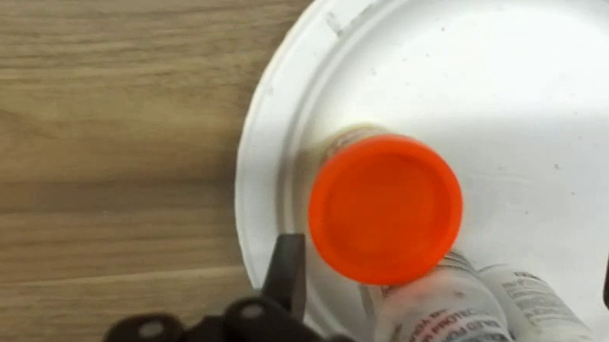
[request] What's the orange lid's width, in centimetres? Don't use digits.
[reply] five centimetres
